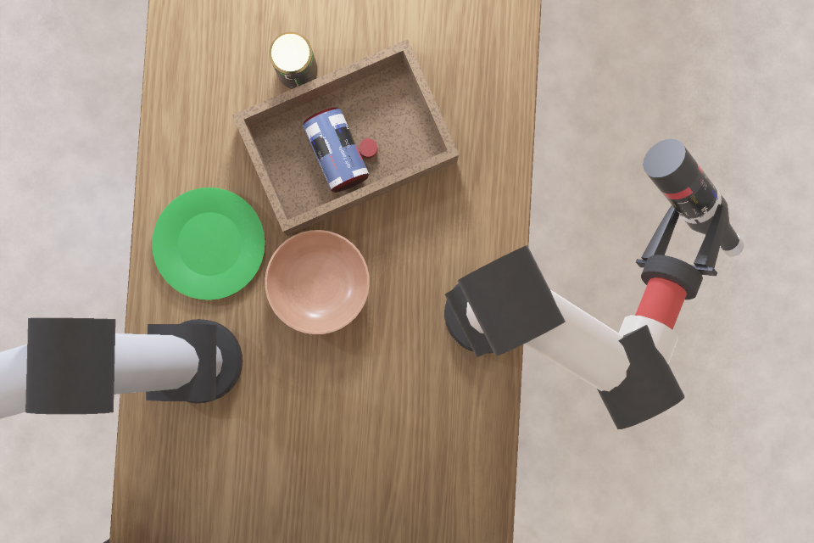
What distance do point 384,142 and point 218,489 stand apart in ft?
2.03

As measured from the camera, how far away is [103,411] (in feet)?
4.67

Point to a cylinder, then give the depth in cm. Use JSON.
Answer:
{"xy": [368, 148], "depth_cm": 197.3}

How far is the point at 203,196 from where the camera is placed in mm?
1980

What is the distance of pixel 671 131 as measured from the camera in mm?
2900

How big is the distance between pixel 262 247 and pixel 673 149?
27.53 inches

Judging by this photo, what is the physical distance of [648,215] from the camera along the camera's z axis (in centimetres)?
288.8

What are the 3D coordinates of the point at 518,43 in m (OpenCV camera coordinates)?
(0.182, -0.372, 2.007)

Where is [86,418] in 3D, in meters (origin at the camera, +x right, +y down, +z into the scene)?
(-0.747, 0.342, 2.862)

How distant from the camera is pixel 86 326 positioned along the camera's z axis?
141.0 centimetres

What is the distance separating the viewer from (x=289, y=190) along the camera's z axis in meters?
1.99

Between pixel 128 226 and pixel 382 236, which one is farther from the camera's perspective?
pixel 128 226

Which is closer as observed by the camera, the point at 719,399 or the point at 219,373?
the point at 219,373

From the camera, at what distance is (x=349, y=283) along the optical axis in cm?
197.6

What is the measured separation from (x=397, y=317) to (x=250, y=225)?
10.98 inches

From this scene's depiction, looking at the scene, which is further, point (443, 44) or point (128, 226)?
point (128, 226)

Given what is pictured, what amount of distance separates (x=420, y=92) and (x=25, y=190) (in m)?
1.32

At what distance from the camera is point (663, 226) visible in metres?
1.68

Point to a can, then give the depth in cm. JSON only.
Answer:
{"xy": [335, 149], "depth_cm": 192.8}
